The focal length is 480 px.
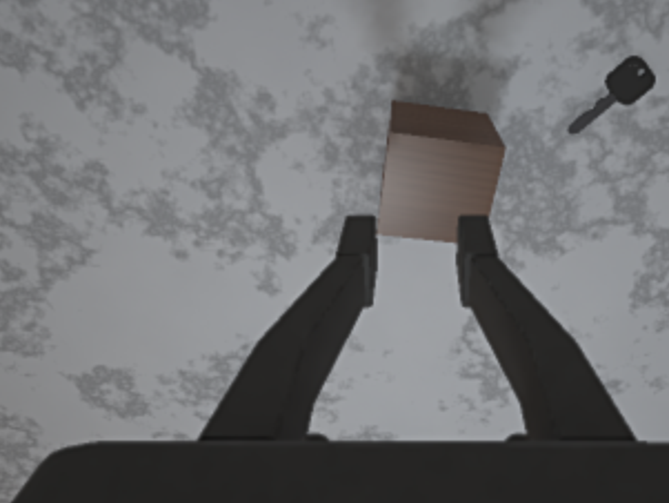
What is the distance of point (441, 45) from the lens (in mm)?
228

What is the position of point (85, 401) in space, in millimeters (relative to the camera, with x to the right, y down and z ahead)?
(-173, 103, 399)

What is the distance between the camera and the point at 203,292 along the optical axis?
33.3 cm

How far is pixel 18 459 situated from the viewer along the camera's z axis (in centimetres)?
44.3

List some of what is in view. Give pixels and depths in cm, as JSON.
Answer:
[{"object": "key", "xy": [618, 90], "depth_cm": 22.4}, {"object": "block", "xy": [436, 170], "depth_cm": 21.1}]

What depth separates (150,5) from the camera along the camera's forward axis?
0.783 feet

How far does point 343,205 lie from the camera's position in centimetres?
28.6

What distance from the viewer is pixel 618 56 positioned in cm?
21.8

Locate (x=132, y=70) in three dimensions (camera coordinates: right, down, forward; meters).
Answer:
(-0.100, -0.094, 0.258)

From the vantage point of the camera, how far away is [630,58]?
8.46 inches

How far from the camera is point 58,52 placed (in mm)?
258
